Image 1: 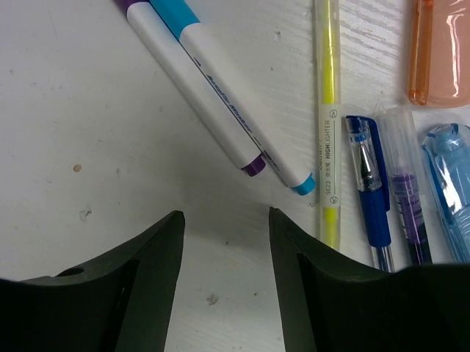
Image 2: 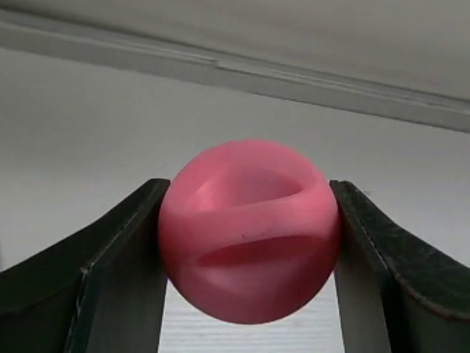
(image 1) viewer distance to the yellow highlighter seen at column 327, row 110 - 5 inches
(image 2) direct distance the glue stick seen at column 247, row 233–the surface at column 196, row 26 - 16 inches
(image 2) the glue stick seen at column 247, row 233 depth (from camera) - 4 inches
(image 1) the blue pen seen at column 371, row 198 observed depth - 5 inches
